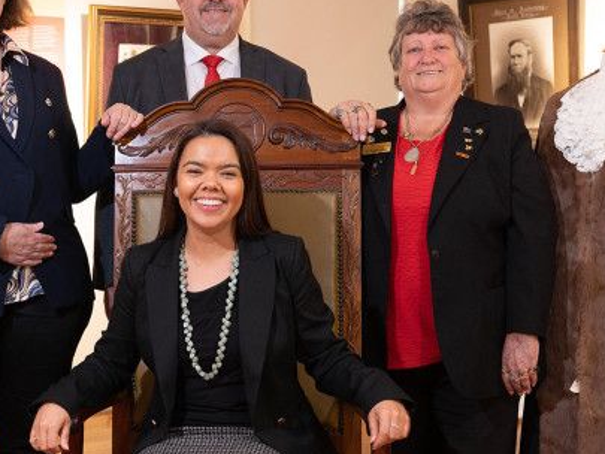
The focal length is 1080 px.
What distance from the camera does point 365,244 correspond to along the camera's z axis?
2.80m

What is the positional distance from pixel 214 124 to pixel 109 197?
0.54 metres

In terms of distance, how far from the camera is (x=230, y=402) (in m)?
2.46

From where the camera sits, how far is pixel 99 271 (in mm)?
3079

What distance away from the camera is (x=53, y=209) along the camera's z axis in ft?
8.78

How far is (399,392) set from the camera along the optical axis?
2410mm

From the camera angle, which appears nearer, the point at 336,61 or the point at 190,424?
the point at 190,424

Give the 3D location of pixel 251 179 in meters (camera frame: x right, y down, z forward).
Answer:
(-0.12, -0.11, 2.52)

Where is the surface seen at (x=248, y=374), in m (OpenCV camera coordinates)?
(-0.12, 0.33, 2.41)

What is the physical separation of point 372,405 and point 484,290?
49cm

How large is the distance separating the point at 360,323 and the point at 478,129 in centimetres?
57

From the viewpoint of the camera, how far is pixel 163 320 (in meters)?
2.45

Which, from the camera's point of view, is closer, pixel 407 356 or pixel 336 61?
pixel 407 356

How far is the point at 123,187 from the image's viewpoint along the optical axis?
278 centimetres

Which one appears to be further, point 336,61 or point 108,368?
point 336,61

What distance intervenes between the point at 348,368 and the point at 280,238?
13.5 inches

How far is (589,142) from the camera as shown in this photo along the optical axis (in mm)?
2708

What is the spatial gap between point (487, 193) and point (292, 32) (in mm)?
3596

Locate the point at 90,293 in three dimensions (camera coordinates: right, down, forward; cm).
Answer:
(-55, 17, 277)

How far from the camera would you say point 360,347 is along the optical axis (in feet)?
9.00

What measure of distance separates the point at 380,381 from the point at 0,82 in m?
1.17
